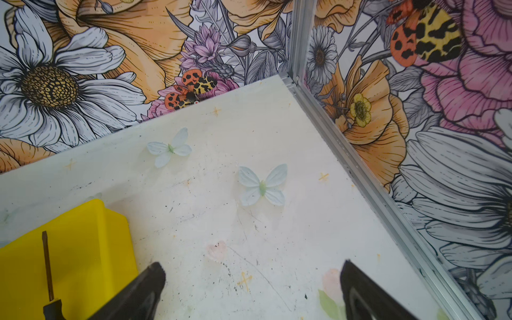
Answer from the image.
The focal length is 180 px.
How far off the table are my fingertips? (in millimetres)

228

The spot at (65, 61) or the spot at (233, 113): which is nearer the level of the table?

spot at (233, 113)

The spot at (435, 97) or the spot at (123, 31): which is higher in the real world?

spot at (123, 31)

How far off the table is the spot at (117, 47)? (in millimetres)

155

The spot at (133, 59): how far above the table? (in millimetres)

127

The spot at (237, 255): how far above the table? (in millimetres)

0

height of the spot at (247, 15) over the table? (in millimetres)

140

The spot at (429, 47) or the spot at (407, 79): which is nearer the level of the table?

spot at (407, 79)

